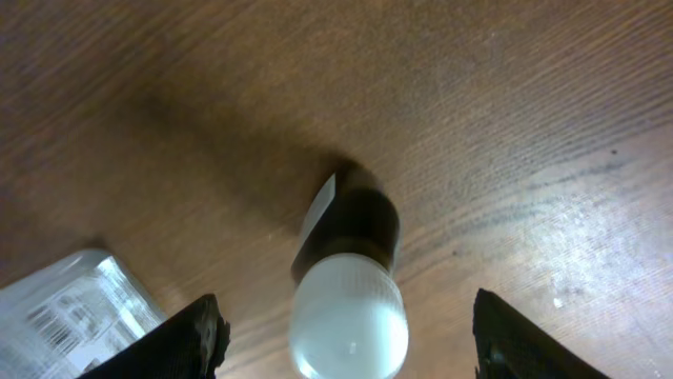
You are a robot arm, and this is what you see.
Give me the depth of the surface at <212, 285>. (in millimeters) Depth: 204 mm.
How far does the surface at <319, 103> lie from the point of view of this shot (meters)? Estimated at 0.177 m.
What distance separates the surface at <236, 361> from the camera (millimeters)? I'd say 217 mm.
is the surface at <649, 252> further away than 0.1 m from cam Yes.
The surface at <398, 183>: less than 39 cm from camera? Yes.
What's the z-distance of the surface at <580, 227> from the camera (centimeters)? The surface at <580, 227> sits about 19.1 cm away.
